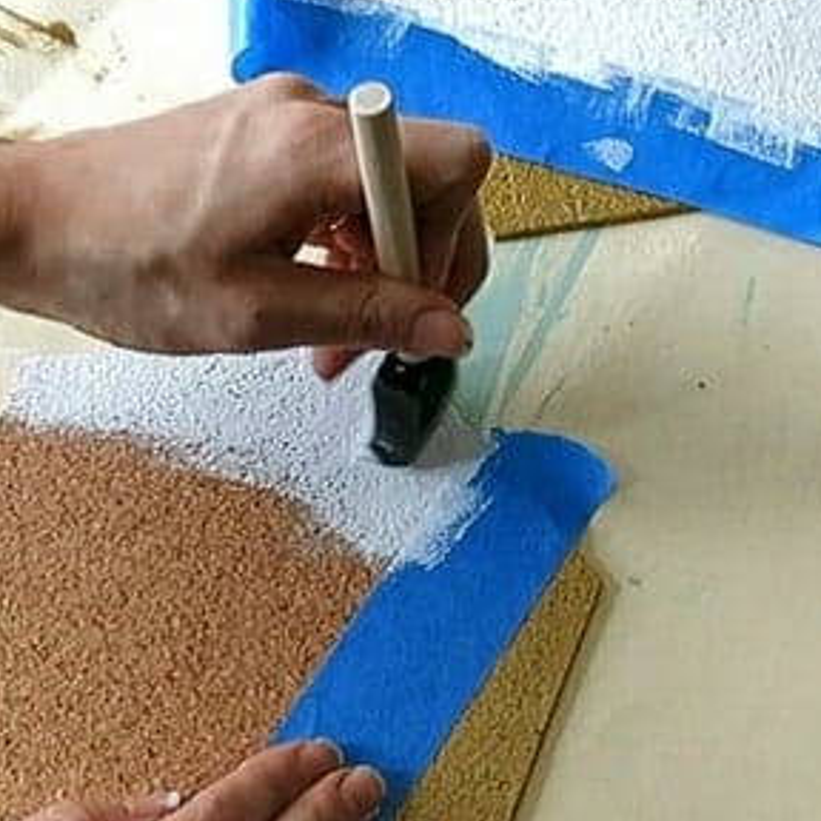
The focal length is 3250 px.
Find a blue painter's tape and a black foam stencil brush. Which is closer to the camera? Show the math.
Blue painter's tape: pixel (571, 115), depth: about 95.9 cm
Black foam stencil brush: pixel (400, 260), depth: about 87.0 cm
Comparison: 87.0 < 95.9
Closer: black foam stencil brush
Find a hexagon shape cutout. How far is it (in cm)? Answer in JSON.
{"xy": [209, 597], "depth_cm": 89.6}
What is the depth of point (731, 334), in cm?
94.0
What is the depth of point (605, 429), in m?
0.93
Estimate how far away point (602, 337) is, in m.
0.94
